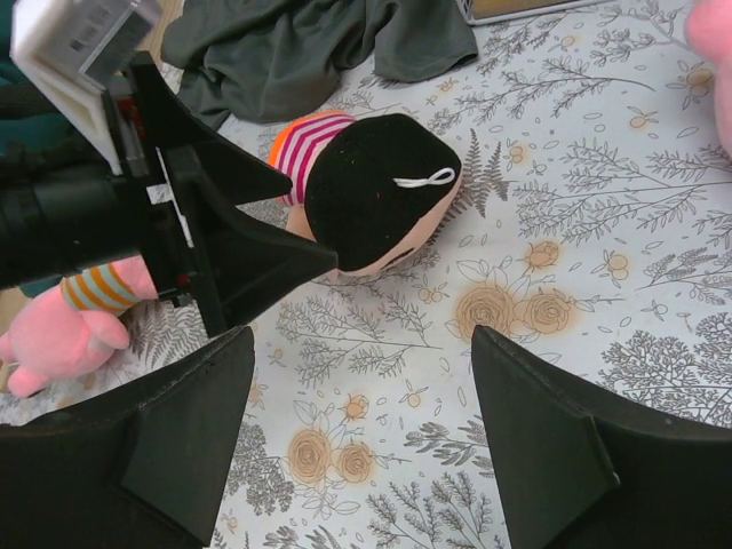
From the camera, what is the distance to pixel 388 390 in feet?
1.078

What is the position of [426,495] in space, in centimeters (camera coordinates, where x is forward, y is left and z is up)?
(29.5, -3.9, -14.3)

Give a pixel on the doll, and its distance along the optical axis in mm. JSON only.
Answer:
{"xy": [366, 189], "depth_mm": 271}

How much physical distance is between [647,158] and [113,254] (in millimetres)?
316

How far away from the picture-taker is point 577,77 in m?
0.322

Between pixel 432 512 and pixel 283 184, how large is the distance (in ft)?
0.794

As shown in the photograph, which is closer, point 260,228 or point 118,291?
point 260,228

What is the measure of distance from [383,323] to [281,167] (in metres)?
0.142

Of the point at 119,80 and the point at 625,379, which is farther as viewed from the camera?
the point at 625,379

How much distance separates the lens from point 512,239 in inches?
12.33

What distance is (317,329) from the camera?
0.374m

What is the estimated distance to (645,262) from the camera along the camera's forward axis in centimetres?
26.8

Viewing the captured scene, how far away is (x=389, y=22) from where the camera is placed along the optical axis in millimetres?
402

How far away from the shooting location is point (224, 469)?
12.0 centimetres

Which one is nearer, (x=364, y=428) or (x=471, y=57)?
(x=364, y=428)

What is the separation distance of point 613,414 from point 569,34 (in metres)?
0.348

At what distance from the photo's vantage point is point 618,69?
308mm

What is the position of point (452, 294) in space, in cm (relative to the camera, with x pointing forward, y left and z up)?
(32.4, -6.2, -1.1)
